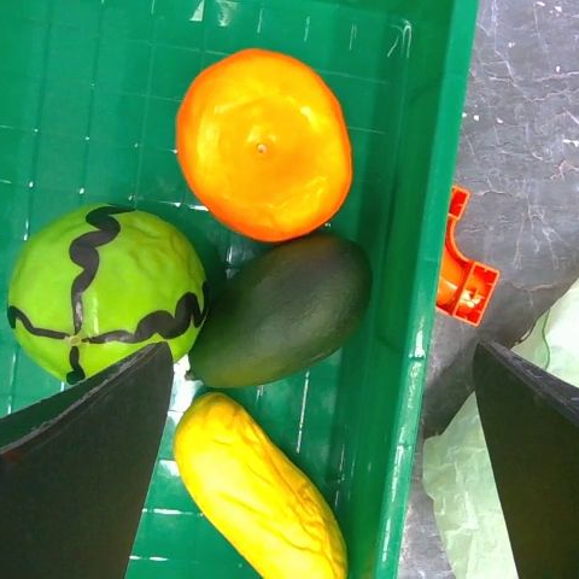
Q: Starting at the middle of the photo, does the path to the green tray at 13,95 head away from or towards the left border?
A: Towards
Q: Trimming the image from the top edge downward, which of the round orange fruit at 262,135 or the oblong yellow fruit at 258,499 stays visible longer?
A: The oblong yellow fruit
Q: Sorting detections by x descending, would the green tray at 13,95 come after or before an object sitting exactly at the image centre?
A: After
